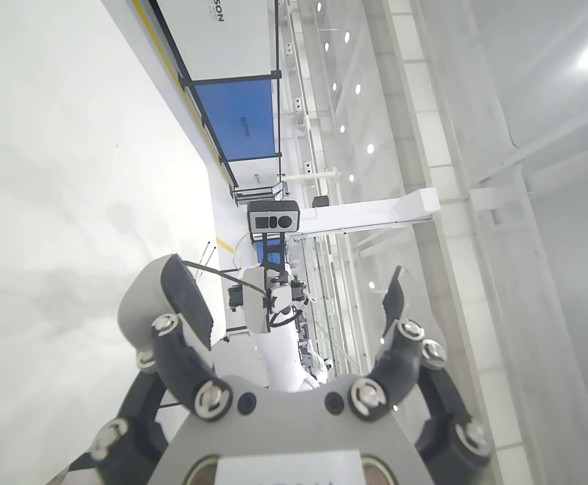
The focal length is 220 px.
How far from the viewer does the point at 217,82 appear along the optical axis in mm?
1916

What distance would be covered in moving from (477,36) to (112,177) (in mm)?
3623

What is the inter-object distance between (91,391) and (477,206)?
308.0cm

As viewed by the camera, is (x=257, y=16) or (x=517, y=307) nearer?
(x=257, y=16)

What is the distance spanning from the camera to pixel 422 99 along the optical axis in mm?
2608

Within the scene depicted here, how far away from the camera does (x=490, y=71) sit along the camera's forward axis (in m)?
1.97

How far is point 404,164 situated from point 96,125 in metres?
3.53

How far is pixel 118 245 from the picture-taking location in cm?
29.2

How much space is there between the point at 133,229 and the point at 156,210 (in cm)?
9.0

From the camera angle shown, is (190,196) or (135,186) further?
(190,196)

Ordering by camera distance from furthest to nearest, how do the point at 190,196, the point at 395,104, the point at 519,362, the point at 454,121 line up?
the point at 395,104 > the point at 454,121 > the point at 519,362 > the point at 190,196

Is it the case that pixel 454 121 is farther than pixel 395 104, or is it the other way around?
pixel 395 104

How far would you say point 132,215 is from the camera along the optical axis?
33.1 centimetres

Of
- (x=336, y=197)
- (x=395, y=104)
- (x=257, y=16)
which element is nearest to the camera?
(x=257, y=16)

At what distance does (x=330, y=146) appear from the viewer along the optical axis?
4.79 meters

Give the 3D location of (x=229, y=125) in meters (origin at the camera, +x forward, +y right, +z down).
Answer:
(2.458, -0.699, -1.542)

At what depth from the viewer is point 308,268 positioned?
5.00 m

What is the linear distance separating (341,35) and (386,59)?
5.553ft

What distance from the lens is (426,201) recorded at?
2301mm

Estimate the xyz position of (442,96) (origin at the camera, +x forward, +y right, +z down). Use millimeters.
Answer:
(2567, 1920, -2017)

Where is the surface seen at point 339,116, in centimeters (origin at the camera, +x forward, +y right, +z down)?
(439.7, 106.6, -293.4)

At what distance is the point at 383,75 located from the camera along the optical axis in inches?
127.94

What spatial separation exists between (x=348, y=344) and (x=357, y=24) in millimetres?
6368
